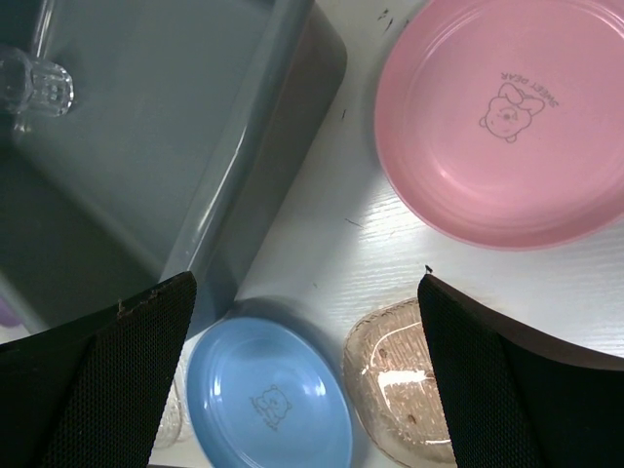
Q1. distance from camera to the spot at x=47, y=71 in inches? Leave out the unit.
A1. 18.7

Q2. how far away is the spot at x=379, y=93 from the camera in this shot
(in inches) Leave out the unit.
A2. 11.8

Q3. Please compare the spot at x=327, y=82 and the spot at x=298, y=320 and say which is nearer to the camera.
A3. spot at x=327, y=82

Q4. camera to the spot at x=97, y=23 distance pls
(in inches) Leave out the unit.
A4. 18.3

Q5. Depth to the spot at x=4, y=297, please. (in inches) Leave out the unit.
A5. 13.5

